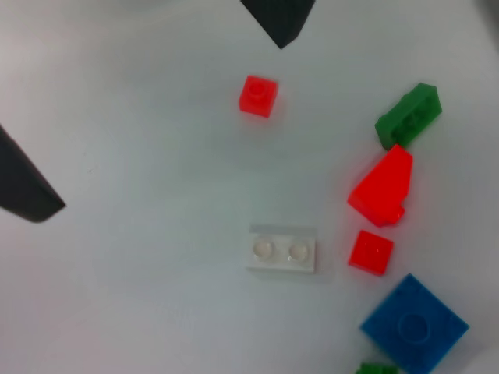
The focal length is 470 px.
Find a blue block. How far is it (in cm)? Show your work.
Location: (413, 326)
Endpoints: (389, 355), (438, 301)
Span in the image = √((438 - 389)² + (355 - 301)²) = 73 px
Real span ≈ 3.1 cm
Depth = focal length × real span / span in the image = 470 × 3.1 / 73 = 20.0 cm
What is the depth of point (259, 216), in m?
0.22
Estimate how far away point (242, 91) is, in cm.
23.0
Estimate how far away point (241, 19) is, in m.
0.25
